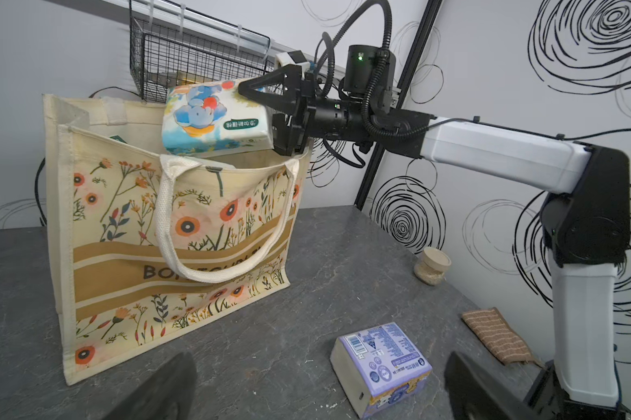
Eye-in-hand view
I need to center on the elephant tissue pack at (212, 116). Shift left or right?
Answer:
left
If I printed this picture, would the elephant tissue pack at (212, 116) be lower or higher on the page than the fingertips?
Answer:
Higher
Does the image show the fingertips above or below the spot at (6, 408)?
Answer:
Above
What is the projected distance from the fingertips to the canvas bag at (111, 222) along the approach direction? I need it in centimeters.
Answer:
19.7
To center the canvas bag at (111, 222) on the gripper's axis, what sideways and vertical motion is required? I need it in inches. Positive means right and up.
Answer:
[-9.0, -2.4]
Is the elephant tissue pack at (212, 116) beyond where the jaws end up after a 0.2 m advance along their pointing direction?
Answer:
Yep
